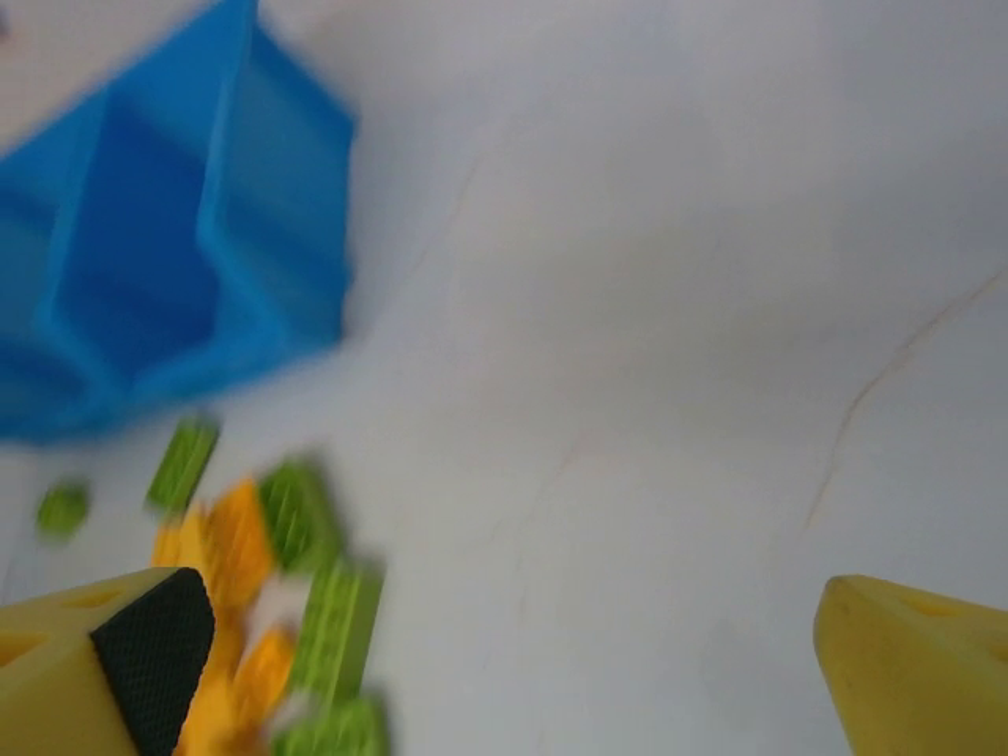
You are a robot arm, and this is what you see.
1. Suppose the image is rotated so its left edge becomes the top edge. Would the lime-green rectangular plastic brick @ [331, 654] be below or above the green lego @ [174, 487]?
below
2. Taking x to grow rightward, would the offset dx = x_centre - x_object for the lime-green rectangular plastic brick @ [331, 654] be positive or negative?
positive
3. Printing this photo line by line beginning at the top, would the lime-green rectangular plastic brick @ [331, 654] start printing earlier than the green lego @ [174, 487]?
no
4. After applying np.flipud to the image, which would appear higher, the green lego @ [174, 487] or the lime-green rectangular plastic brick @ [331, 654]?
the lime-green rectangular plastic brick
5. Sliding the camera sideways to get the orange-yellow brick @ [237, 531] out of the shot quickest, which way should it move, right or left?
right
